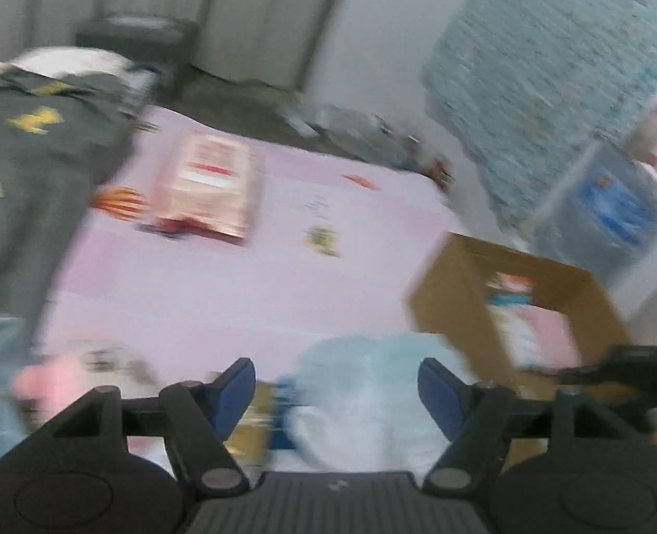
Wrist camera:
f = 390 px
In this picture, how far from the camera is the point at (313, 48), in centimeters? 205.1 centimeters
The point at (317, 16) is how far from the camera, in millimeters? 1908 millimeters
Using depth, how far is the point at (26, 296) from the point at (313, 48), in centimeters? 223.3 centimeters
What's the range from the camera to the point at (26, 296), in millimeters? 268 millimeters
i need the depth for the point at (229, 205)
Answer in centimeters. 44.1 centimeters
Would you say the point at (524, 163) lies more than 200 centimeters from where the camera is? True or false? false
